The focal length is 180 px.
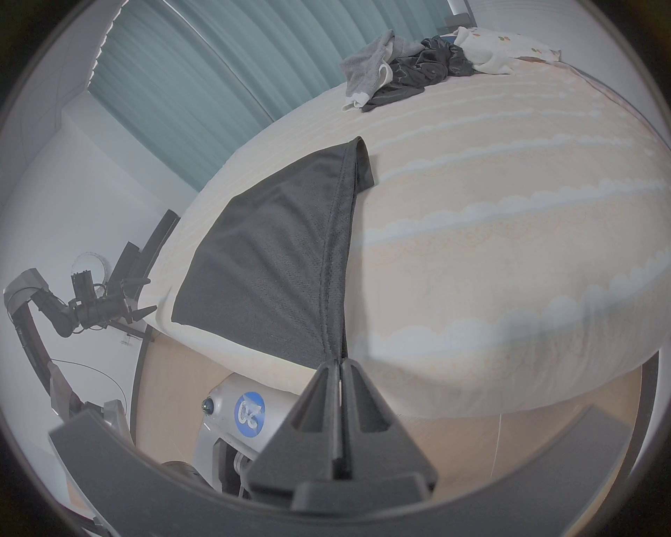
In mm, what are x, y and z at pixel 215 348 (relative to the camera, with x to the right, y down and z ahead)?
(-138, 92, 176)

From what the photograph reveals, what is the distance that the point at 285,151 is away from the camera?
0.38m

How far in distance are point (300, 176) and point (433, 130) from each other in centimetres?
17.0

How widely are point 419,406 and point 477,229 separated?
112mm

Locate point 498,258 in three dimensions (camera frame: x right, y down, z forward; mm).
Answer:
(94, -6, 82)

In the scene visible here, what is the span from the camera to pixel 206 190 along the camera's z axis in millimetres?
879

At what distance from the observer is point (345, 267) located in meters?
0.12

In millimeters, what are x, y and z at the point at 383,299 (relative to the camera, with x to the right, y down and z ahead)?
(30, 18, 107)

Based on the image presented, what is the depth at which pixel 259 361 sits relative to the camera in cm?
13.7

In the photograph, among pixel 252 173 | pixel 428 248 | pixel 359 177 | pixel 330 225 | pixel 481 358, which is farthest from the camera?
pixel 252 173

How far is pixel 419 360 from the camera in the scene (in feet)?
0.28

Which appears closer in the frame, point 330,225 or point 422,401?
point 422,401

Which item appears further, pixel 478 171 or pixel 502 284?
pixel 478 171

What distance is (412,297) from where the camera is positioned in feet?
0.33

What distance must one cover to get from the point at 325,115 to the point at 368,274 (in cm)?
53.1

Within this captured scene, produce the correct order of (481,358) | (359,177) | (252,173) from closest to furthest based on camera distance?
(481,358) → (359,177) → (252,173)

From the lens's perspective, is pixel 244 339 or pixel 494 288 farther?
pixel 244 339

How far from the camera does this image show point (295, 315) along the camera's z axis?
0.409ft

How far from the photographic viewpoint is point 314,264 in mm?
134

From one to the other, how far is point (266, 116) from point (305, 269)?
1899 mm

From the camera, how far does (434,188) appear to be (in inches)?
5.01

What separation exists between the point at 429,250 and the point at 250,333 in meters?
0.15

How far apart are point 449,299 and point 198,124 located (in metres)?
2.39
